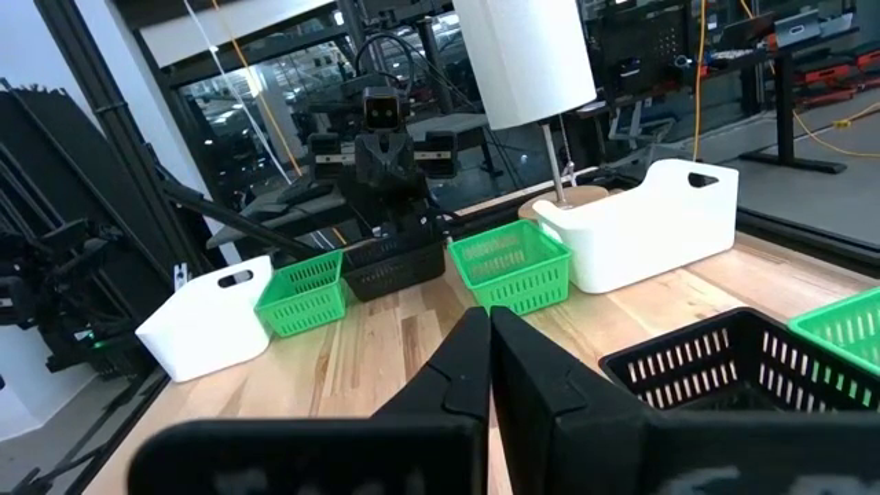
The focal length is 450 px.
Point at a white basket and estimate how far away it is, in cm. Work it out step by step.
Location: (662, 226)
Edges: (570, 247), (736, 191)
Apparent span = √((736 − 570)² + (247 − 191)²) = 175 px
True span ≈ 17.9 cm
Distance from the camera = focal length × true span ÷ apparent span = 450 × 17.9 ÷ 175 = 46.0 cm
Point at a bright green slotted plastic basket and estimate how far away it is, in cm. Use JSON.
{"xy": [842, 325], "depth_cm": 28.3}
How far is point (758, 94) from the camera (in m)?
3.583
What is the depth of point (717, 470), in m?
0.035
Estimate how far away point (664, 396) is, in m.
0.307
